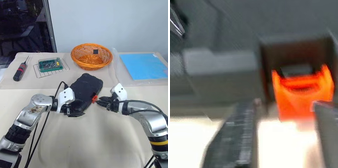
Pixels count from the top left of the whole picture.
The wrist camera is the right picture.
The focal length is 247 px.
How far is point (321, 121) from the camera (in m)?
0.106
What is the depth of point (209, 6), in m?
0.142
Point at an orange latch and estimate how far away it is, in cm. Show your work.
Position in the image: (302, 91)
Endpoints: (275, 97), (333, 90)
Span in pixels = sqrt((333 - 275)^2 + (97 - 90)^2) = 58 px
Actual span ≈ 3.2 cm
Depth = focal length * actual span / span in pixels = 247 * 3.2 / 58 = 13.6 cm
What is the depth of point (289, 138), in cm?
15.9
